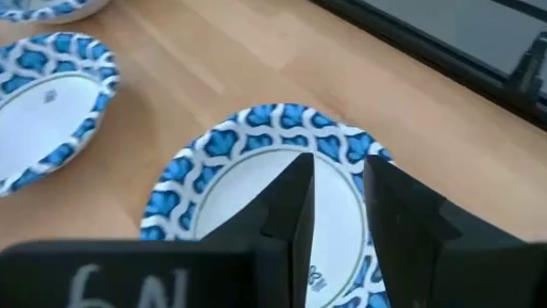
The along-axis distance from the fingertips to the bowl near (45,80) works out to 26 centimetres.
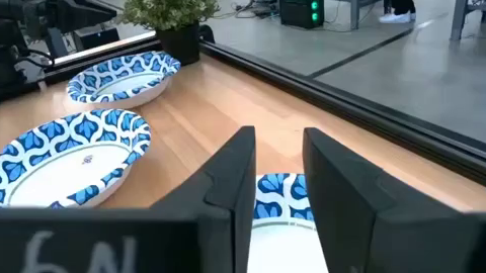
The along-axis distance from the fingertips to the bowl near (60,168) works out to 22 centimetres.
